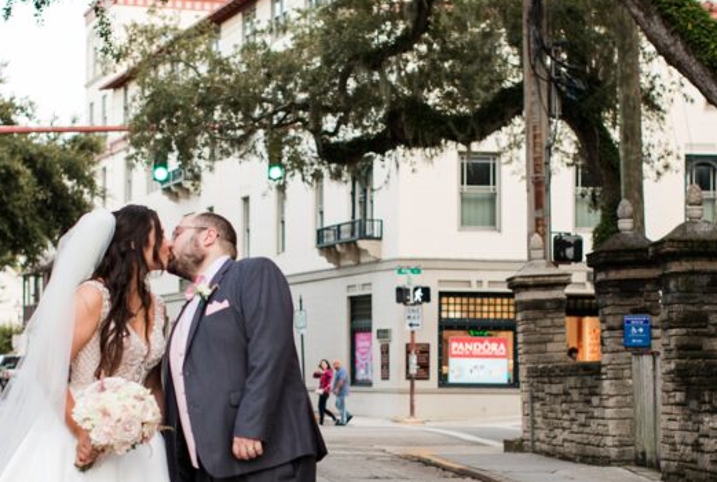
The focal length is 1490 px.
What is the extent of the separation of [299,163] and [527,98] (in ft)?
19.8

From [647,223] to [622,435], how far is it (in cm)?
2523

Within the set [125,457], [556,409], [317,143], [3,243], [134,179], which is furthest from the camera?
[134,179]

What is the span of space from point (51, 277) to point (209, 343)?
30.8 inches

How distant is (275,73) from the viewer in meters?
26.5

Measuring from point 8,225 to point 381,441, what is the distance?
15.4 metres

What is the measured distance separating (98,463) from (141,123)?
22306 mm

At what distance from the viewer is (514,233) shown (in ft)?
144

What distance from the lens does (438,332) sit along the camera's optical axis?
4337cm

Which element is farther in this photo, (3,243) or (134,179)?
(134,179)

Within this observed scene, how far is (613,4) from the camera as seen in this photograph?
24.2 m

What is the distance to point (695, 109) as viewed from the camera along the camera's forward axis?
47.2 metres

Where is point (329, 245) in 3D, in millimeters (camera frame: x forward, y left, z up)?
(45902, 890, -153)

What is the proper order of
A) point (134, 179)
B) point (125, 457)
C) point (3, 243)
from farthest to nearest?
1. point (134, 179)
2. point (3, 243)
3. point (125, 457)

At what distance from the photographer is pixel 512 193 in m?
44.2

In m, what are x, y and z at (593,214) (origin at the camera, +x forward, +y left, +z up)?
(44.73, -7.02, 0.79)

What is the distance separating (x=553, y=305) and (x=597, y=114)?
3355 millimetres

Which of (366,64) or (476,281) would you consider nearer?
(366,64)

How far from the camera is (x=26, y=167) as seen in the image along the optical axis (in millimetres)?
40329

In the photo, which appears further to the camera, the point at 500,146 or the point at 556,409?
the point at 500,146

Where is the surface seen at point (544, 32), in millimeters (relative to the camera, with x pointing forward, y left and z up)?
(22478, -2767, 3099)

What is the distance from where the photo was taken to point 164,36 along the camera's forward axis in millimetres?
29489

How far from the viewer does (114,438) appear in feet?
18.7
